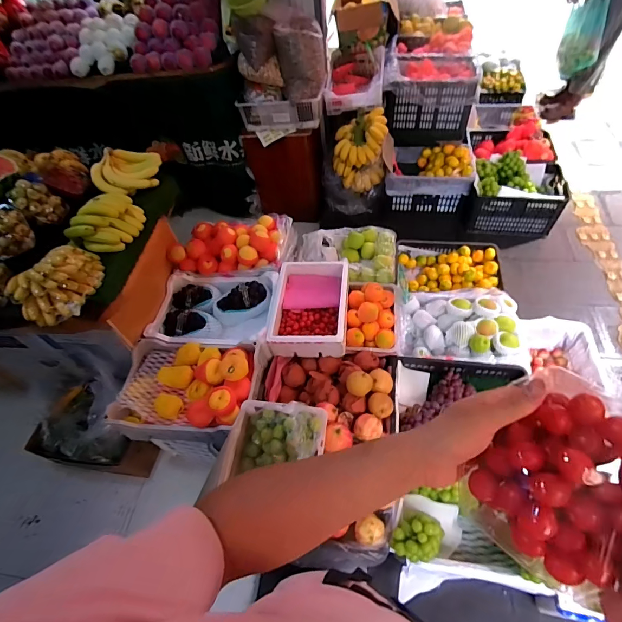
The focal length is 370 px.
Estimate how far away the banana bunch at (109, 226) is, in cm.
132.2
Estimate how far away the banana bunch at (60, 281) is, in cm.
115.6
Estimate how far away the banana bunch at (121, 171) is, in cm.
148.3
